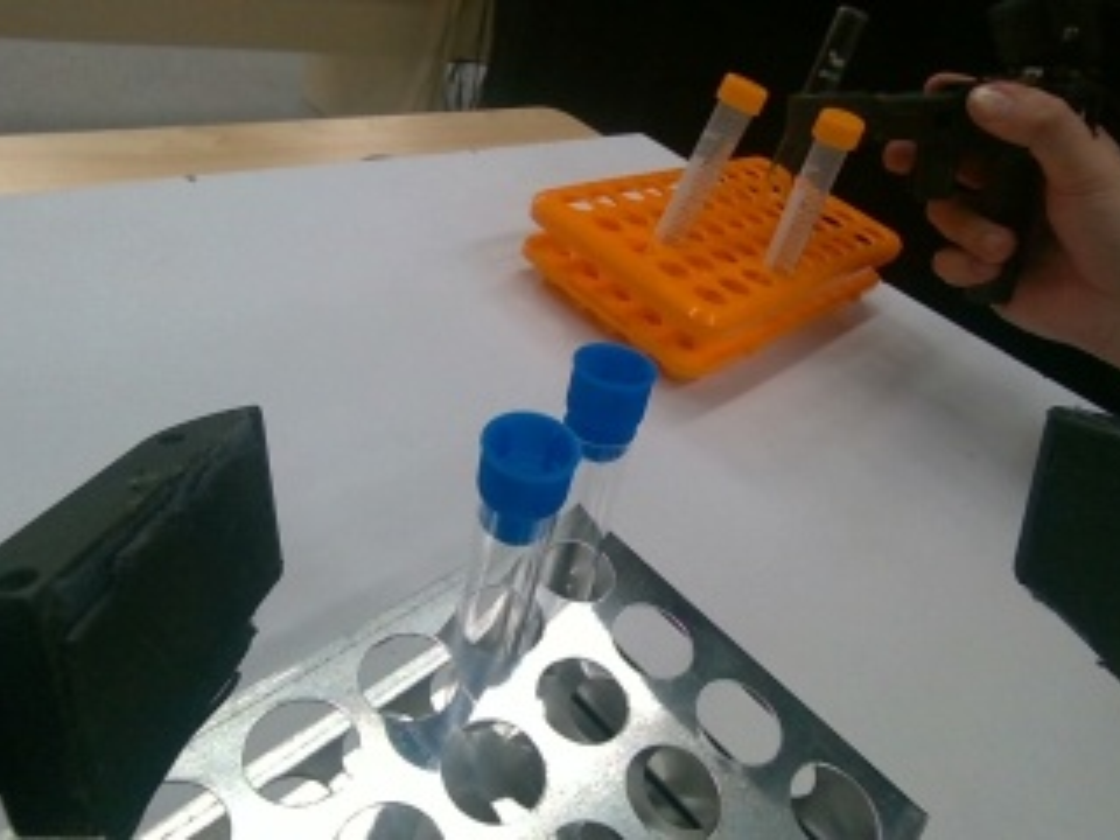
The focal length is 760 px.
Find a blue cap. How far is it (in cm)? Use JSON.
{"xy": [526, 446], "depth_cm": 12.7}
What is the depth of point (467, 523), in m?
0.275
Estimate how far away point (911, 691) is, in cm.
27.2
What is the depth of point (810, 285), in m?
0.408
